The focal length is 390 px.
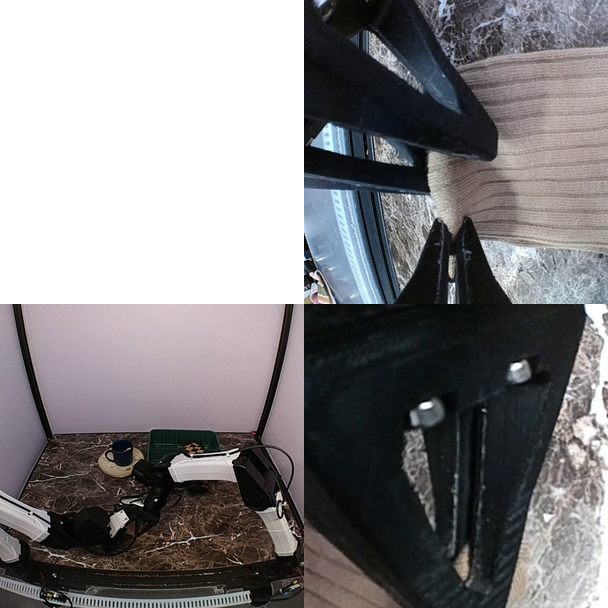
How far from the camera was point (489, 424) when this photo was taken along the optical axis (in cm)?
7.2

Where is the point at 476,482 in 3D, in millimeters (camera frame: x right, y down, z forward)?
(4, 5, 77)

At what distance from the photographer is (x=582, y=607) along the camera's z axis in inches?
5.13

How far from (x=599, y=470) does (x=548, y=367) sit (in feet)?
0.318

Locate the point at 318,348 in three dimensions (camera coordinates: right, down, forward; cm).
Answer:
(-1.4, -1.1, 3.7)

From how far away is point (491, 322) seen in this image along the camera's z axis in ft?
0.183

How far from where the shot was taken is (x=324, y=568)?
115 millimetres

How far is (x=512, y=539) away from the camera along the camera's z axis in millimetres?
85

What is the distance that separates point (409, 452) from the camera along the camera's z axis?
15.5 centimetres

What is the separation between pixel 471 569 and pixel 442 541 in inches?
0.43

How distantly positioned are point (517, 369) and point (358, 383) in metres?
0.036

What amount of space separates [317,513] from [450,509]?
0.098 ft

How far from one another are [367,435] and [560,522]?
115 millimetres

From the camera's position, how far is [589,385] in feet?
0.585

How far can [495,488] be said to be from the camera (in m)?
0.078

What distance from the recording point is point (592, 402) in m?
0.173

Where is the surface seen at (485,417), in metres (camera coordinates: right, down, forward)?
(0.005, -0.007, 0.071)

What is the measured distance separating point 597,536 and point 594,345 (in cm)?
10.1
